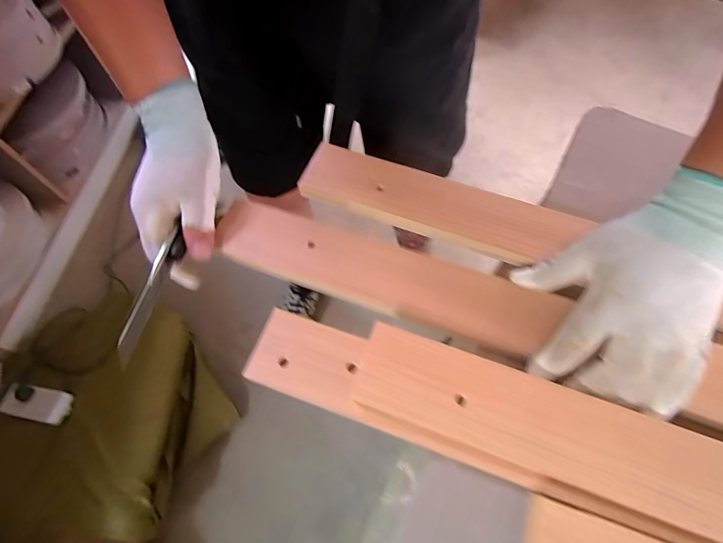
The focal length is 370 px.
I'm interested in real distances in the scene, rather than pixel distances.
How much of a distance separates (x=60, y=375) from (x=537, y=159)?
1.717 meters

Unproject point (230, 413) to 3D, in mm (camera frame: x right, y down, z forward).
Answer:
(-345, 374, 965)

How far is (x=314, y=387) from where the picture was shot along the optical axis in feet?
0.910

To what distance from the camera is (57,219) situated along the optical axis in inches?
44.80

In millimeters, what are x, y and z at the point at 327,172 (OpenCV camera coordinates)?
(-34, -97, 362)

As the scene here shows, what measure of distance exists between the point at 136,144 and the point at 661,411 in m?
1.798

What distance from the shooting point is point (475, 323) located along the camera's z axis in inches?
13.11

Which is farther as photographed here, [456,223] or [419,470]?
[419,470]

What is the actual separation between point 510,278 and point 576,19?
1965 mm

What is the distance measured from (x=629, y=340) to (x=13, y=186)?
139.8 centimetres

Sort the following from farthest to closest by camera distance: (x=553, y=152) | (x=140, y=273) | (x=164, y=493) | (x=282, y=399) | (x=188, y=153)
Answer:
(x=553, y=152) > (x=140, y=273) > (x=282, y=399) > (x=164, y=493) > (x=188, y=153)

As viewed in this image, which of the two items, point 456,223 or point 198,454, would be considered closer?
point 456,223

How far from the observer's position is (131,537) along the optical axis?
2.412 feet

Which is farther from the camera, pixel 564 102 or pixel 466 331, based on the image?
pixel 564 102

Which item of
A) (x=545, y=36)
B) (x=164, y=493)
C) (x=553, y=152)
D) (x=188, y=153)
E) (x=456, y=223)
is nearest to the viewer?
(x=188, y=153)

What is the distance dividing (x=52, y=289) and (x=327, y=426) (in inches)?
35.95

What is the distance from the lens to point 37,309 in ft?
3.439

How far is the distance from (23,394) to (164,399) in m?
0.329

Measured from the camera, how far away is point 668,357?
0.813ft

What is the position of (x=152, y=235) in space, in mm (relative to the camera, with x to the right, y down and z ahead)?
(-179, -31, 313)

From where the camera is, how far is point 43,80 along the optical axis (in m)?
1.086

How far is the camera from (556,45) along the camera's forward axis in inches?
65.03

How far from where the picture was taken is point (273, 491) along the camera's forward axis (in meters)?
0.914
